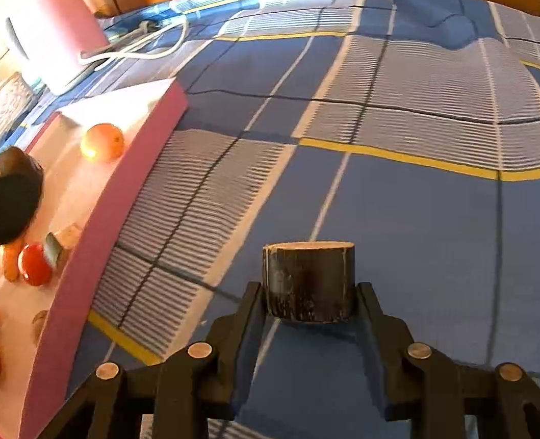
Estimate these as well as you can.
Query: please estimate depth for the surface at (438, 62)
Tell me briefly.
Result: The distance between the lens and the surface at (438, 62) is 0.209 m.
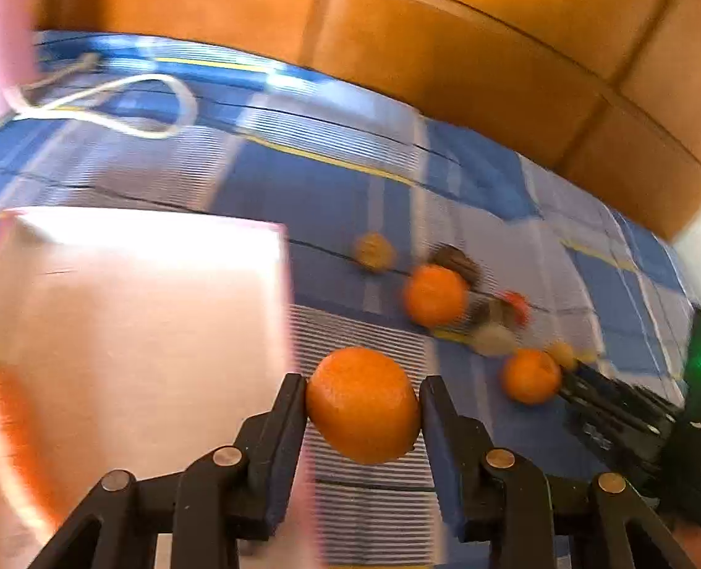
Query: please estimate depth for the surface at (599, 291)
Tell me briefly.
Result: The distance between the lens and the surface at (599, 291) is 0.346 m.
